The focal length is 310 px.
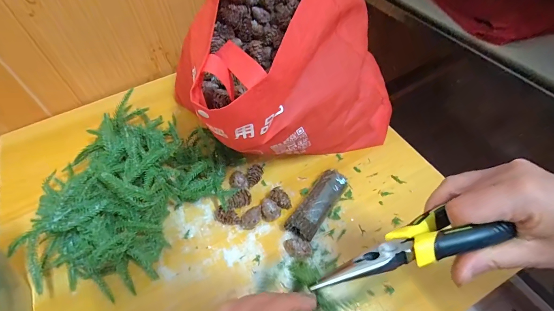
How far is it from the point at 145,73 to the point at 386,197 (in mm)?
518

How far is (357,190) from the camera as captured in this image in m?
0.447

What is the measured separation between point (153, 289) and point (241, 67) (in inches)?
11.21

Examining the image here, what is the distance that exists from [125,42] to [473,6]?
0.670m

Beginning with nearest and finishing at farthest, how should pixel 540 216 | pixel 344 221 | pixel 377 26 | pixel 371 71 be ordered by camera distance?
pixel 540 216 < pixel 344 221 < pixel 371 71 < pixel 377 26

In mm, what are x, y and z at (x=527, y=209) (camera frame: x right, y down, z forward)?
(147, 32, 180)

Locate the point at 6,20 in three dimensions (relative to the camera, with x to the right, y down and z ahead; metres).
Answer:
(-0.399, -0.198, 0.454)

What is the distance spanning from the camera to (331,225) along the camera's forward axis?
41.5 centimetres

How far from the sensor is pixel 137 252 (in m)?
0.380

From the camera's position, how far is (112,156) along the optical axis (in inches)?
17.02

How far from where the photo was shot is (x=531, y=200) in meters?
0.180

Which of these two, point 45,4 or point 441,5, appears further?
point 441,5

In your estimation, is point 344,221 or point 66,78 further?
point 66,78

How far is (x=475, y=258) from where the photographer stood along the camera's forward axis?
191mm

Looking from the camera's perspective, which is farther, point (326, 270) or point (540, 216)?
point (326, 270)

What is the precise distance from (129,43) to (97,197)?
324mm

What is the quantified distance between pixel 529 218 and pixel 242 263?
30.2cm

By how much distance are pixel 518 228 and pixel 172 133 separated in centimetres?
47.3

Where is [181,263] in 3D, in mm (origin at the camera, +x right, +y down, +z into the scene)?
(-122, 138, 392)

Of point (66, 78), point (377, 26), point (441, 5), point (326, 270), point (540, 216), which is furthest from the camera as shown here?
point (377, 26)

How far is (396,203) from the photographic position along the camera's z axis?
0.431 meters

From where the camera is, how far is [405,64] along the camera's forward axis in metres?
0.751

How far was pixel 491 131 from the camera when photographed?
2.055ft
